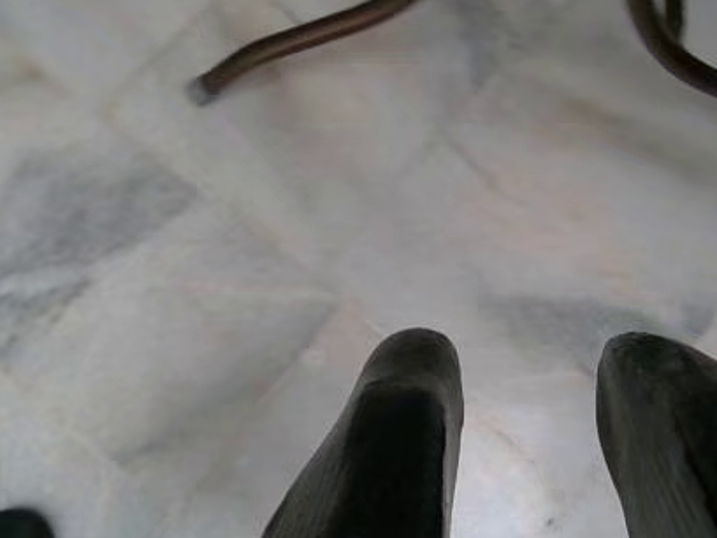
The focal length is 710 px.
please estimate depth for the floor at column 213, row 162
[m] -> The depth is 0.730 m.
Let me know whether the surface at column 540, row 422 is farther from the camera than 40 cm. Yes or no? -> yes
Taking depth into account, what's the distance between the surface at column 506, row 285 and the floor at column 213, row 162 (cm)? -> About 32.0 cm, straight-line.
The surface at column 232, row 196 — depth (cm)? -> Close to 71.9 cm.
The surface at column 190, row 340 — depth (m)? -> 0.685 m or so.
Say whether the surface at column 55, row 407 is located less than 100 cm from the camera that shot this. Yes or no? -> yes
